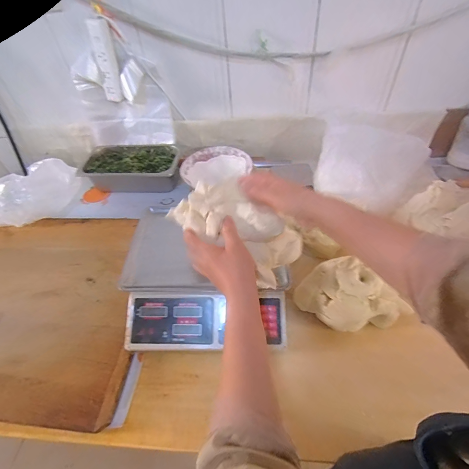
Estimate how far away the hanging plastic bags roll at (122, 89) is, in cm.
85.7
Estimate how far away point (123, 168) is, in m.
0.863
